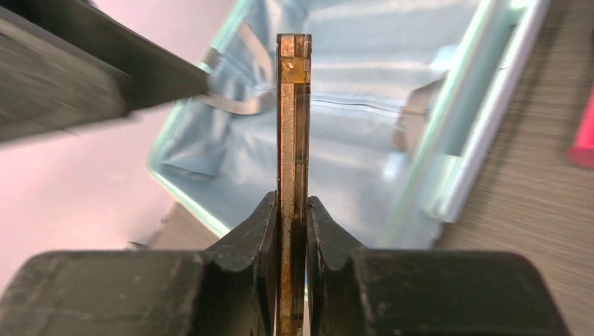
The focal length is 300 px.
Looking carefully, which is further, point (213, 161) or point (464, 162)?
point (213, 161)

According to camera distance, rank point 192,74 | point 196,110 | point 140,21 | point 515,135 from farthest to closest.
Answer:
point 140,21, point 196,110, point 515,135, point 192,74

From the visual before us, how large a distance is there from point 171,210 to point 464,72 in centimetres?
56.5

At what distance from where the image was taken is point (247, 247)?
83mm

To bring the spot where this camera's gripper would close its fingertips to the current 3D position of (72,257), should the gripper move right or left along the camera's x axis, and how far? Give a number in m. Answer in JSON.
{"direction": "left", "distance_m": 0.023}

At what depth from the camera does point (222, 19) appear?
25.19 inches

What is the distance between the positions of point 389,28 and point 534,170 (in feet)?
0.90

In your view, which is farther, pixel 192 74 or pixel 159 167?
pixel 159 167

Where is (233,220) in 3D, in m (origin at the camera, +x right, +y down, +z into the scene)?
(-0.071, 0.057, 0.330)

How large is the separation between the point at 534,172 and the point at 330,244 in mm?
263

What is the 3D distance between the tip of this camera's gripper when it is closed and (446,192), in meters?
0.12

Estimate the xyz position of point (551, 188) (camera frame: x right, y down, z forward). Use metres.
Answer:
(0.210, 0.016, 0.249)

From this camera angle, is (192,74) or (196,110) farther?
(196,110)

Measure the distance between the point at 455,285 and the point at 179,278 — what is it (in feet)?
0.10

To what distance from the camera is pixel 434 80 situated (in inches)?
12.85

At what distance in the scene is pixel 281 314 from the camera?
11.7 cm

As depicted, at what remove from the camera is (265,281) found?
80 millimetres

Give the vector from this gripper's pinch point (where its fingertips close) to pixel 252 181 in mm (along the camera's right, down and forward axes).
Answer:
(-69, 3, 322)

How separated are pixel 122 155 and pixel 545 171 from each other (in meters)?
0.65

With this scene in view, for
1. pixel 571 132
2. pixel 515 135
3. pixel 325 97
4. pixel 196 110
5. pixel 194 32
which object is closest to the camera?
pixel 571 132

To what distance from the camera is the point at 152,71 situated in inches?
6.43

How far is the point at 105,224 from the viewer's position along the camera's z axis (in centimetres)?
60.0

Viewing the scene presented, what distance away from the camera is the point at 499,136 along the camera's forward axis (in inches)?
11.40

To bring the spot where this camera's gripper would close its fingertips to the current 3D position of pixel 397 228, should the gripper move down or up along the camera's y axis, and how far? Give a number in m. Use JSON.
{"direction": "down", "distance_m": 0.021}

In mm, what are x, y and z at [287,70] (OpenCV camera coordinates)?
(-4, -33, 103)

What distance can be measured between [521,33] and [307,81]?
211 mm

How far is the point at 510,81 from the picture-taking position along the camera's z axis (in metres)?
0.23
